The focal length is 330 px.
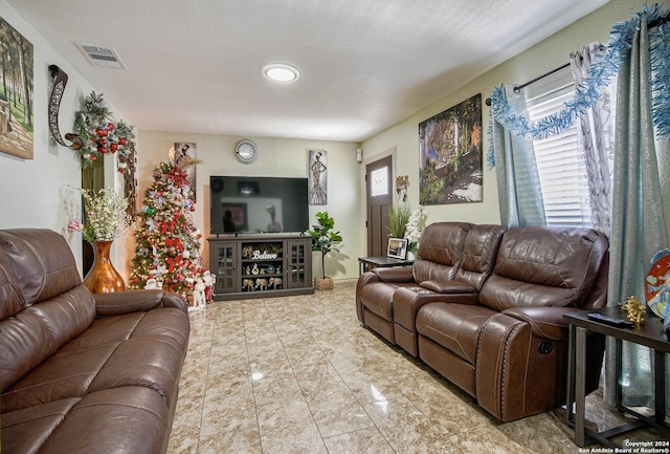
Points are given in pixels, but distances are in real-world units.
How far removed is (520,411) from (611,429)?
1.52ft

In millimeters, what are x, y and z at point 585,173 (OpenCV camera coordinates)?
(1704, -363, 2215)

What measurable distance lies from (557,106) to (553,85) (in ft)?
0.54

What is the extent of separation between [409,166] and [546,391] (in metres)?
3.09

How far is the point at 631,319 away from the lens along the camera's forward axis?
1.58 m

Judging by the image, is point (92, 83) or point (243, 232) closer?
point (92, 83)

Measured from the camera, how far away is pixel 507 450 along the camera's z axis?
161 centimetres

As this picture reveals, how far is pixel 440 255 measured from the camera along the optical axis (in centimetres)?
317

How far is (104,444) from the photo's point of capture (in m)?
0.91

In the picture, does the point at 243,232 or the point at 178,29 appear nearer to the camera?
the point at 178,29

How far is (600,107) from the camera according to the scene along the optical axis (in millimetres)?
2094

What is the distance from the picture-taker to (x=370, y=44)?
101 inches

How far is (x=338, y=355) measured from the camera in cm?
275

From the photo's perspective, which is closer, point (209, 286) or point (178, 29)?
point (178, 29)

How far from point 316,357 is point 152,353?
4.81 ft

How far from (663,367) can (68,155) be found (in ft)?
14.5

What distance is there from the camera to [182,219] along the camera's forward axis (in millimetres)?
4242

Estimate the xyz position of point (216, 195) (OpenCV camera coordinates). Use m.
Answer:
(-1.80, -0.48, 4.94)

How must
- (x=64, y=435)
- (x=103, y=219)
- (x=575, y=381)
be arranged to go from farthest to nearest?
1. (x=103, y=219)
2. (x=575, y=381)
3. (x=64, y=435)

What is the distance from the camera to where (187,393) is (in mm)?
2174

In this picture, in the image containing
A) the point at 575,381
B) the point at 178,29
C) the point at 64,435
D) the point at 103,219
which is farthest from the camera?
the point at 103,219

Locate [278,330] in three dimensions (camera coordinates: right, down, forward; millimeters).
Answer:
(-585, 1082, 3400)

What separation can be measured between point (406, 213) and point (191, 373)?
3083 mm
